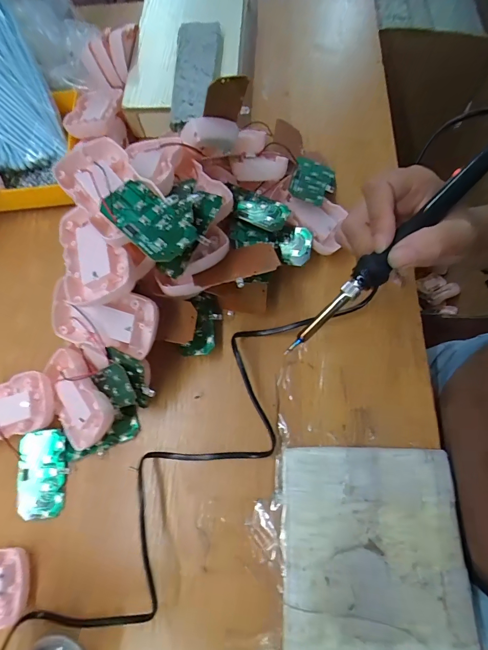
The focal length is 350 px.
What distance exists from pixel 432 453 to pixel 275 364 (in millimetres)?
154

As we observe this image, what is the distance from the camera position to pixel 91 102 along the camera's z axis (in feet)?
1.46

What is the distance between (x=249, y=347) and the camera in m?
0.35

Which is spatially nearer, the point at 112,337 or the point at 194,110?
the point at 112,337

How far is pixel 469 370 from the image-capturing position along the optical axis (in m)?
0.36

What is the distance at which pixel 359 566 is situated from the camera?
27.6cm

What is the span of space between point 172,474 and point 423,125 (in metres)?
1.09

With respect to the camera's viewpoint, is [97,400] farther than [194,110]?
No

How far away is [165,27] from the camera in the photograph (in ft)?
1.42

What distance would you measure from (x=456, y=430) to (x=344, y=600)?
185mm

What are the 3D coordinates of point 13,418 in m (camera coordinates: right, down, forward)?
(-0.210, 0.085, 0.317)

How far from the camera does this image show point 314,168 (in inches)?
14.49

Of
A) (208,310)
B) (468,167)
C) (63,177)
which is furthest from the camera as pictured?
(208,310)

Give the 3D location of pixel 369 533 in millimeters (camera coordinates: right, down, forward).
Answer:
(101, 170, 283)

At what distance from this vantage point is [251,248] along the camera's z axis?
0.31m

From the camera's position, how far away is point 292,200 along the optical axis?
0.34 m

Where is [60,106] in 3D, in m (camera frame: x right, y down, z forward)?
(-0.223, -0.265, 0.423)

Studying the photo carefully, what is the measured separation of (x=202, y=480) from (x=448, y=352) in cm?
34.9

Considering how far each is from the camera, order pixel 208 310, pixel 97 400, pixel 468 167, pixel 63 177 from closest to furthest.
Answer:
1. pixel 468 167
2. pixel 63 177
3. pixel 97 400
4. pixel 208 310

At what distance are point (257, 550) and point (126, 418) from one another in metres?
0.16

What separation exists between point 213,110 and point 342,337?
0.24 meters

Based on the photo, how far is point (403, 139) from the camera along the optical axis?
97.7 cm

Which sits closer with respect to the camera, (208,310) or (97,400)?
(97,400)
